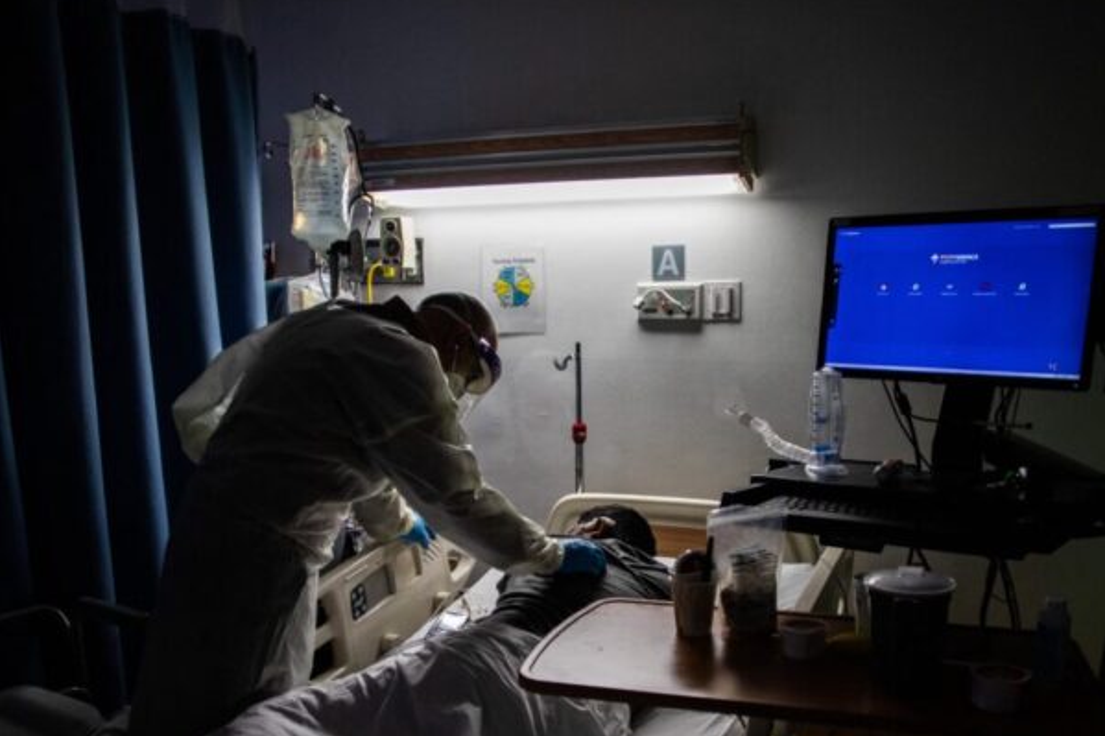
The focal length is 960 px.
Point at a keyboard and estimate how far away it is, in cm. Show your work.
Location: (899, 524)
Opposite edges: (759, 506), (1039, 543)
Size in pixels = sqrt((1039 - 759)^2 + (543 - 506)^2) = 282 px
True size ≈ 45.7 cm
Distance from the camera = focal length * true size / size in pixels = 960 * 45.7 / 282 = 155.6 cm
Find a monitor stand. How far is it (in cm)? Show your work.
Location: (962, 434)
Opposite edges: (949, 489), (971, 382)
Size in pixels = sqrt((971 - 949)^2 + (489 - 382)^2) = 109 px
True size ≈ 20.4 cm
Distance from the camera = focal length * true size / size in pixels = 960 * 20.4 / 109 = 179.7 cm
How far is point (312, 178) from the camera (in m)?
2.662
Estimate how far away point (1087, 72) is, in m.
2.366
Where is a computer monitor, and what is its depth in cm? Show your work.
Location: (963, 307)
Opposite edges: (823, 321), (1093, 292)
Size in pixels = sqrt((1093 - 823)^2 + (321 - 292)^2) = 272 px
True size ≈ 51.0 cm
Distance from the camera = focal length * true size / size in pixels = 960 * 51.0 / 272 = 180.0 cm
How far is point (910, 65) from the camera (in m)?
2.499
